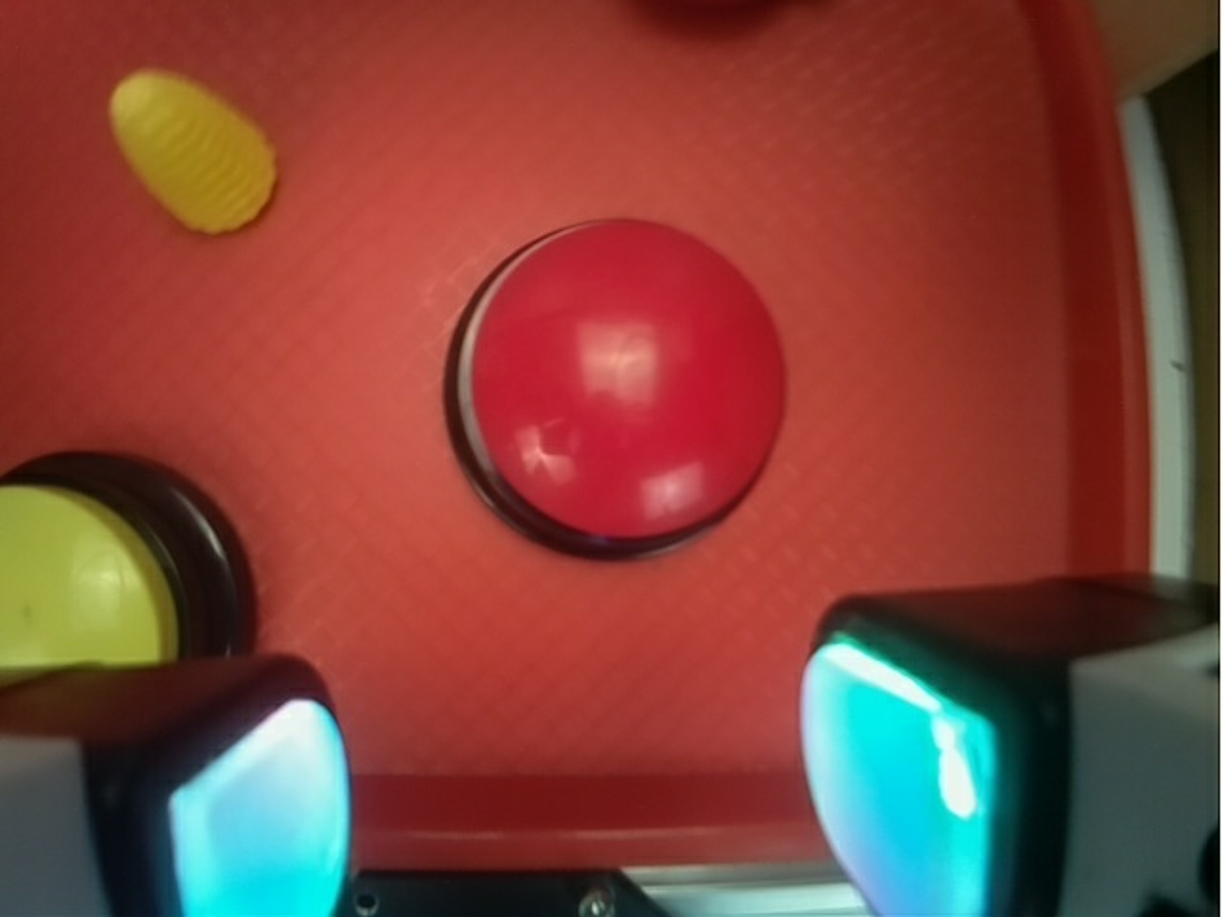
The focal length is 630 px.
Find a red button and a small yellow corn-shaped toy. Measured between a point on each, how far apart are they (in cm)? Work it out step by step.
Red button: at (617, 386), depth ≈ 14.0 cm
Small yellow corn-shaped toy: at (193, 148), depth ≈ 14.1 cm
Offset across the image ≈ 11.5 cm
Depth offset = 14.1 − 14.0 = 0.1 cm
Distance = √(offset across the image² + depth offset²) = √(11.5² + 0.1²) = 11.5 cm
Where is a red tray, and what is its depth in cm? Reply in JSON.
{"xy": [902, 163], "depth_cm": 18.4}
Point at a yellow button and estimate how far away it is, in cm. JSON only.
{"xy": [86, 597], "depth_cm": 13.3}
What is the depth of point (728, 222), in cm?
18.0
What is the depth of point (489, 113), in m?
0.17
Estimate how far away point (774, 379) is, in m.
0.15
